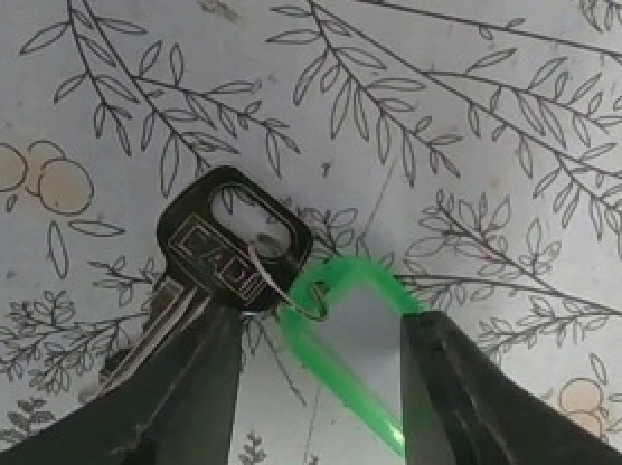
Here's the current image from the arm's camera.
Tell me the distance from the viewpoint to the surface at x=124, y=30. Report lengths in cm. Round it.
~14 cm
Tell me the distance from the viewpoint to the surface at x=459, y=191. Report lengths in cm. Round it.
~15 cm
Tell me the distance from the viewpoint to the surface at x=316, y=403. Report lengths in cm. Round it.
~16 cm
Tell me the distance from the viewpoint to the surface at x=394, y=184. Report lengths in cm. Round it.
~15 cm
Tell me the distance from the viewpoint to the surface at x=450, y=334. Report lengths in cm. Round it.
~13 cm
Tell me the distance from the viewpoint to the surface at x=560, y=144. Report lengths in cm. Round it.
~15 cm
